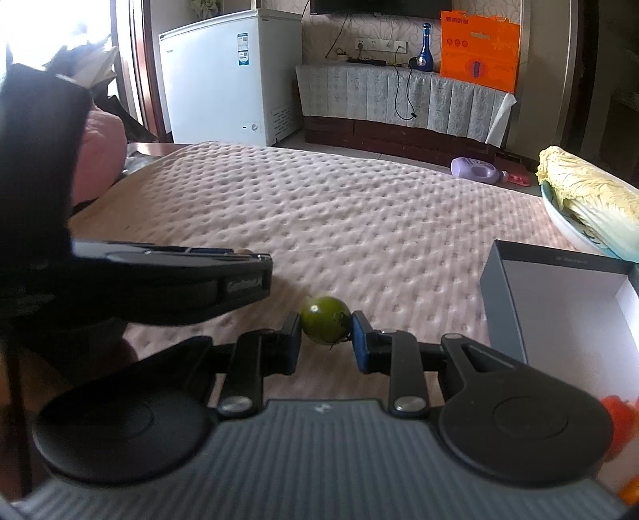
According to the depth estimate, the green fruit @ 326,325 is 12.6 cm from the camera.
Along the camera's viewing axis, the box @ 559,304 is 18.1 cm out.
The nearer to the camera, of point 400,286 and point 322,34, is point 400,286.
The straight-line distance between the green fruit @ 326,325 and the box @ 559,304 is 19.9 cm.
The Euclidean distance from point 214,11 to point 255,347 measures 261.5 cm.
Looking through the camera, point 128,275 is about 7.3 cm away.
